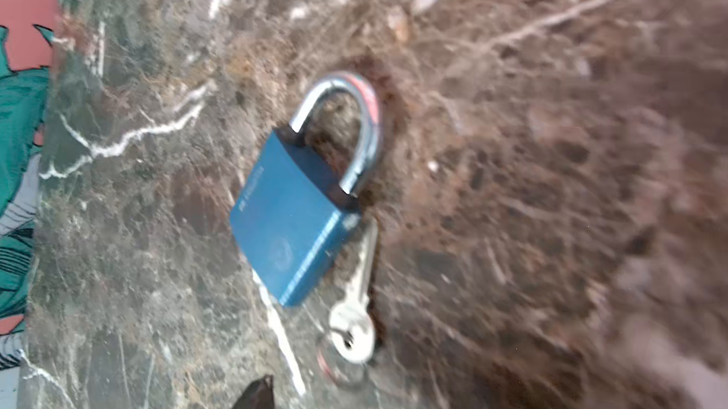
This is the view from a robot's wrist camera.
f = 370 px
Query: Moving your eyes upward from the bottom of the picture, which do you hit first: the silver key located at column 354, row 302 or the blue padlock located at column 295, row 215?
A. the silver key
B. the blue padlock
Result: A
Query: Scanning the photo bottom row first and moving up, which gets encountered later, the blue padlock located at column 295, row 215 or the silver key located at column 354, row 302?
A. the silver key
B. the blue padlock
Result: B
